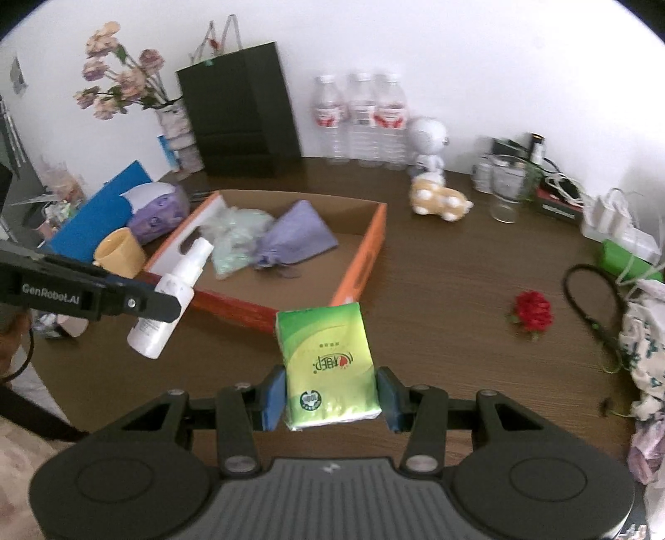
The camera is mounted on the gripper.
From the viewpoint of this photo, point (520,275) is 16.6 in away.
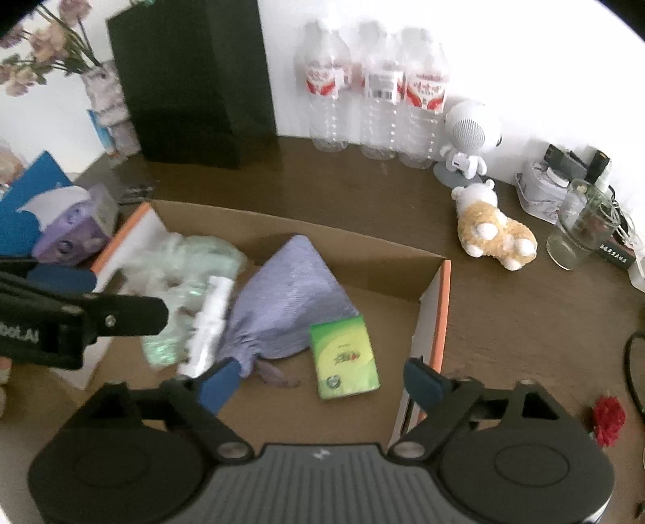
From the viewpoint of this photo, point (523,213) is 15.1 in away.
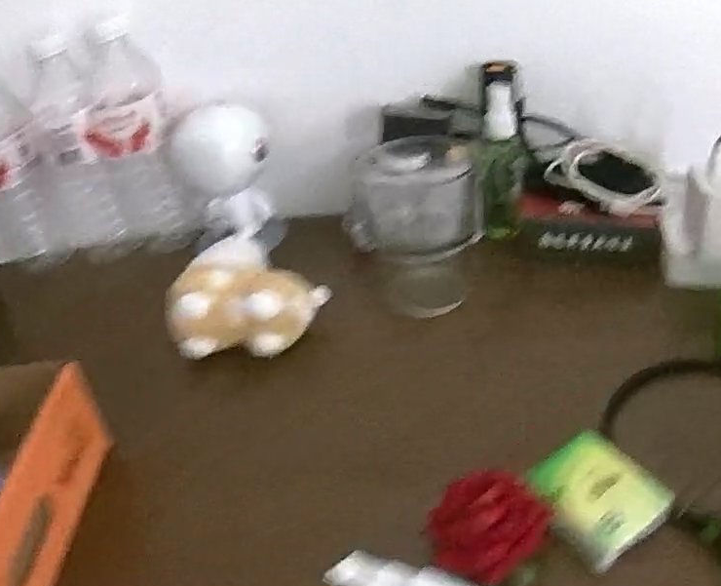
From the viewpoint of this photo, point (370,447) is 16.8 in away.
